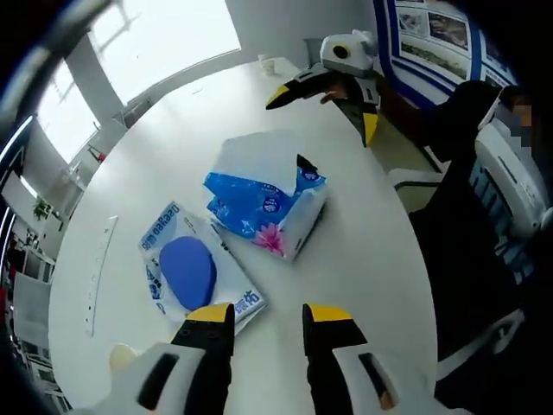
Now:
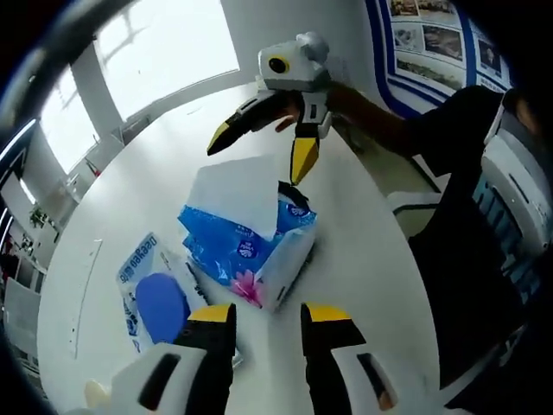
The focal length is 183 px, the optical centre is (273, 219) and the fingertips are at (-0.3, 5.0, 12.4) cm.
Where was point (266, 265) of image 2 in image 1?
[287, 218]
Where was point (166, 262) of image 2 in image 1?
[190, 226]
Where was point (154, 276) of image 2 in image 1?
[178, 240]
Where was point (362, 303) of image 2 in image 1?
[365, 268]
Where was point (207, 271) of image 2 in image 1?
[232, 229]
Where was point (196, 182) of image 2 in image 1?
[221, 153]
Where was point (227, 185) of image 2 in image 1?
[252, 152]
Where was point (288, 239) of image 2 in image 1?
[304, 198]
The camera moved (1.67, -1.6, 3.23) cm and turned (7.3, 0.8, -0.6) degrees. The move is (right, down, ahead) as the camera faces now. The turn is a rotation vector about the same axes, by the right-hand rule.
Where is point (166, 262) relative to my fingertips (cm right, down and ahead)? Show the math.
Same point in image 1: (190, 226)
Lens distortion: too large to triangulate
Depth by eye ~ 19.9 cm
Right of the camera ~ -13.5 cm
Down from the camera ~ 5.5 cm
From the fingertips = (right, down, depth) - fingertips = (-13.5, 5.5, 19.9) - (-0.3, 5.0, 12.4) = (-13.2, 0.5, 7.5) cm
Would the fingertips close on that exact spot? no
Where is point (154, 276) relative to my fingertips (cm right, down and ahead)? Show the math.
Same point in image 1: (178, 240)
Lens distortion: too large to triangulate
Depth by eye ~ 19.0 cm
Right of the camera ~ -15.2 cm
Down from the camera ~ 7.3 cm
From the fingertips = (right, down, depth) - fingertips = (-15.2, 7.3, 19.0) - (-0.3, 5.0, 12.4) = (-14.9, 2.3, 6.6) cm
Would the fingertips close on that exact spot? no
